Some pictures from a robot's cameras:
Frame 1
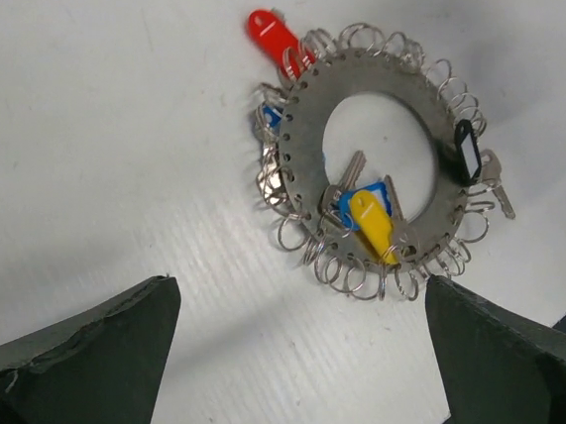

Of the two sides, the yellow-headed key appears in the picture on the right.
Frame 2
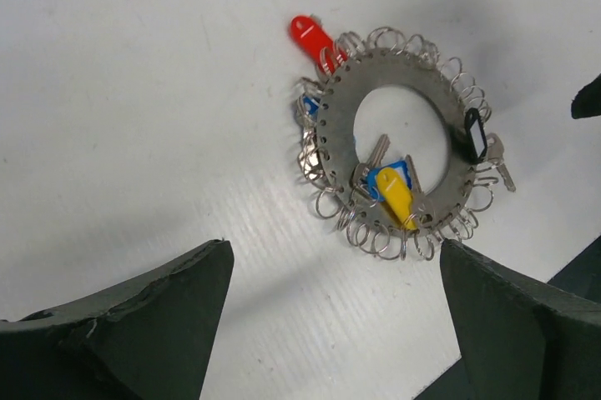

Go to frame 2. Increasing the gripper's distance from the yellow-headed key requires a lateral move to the left.
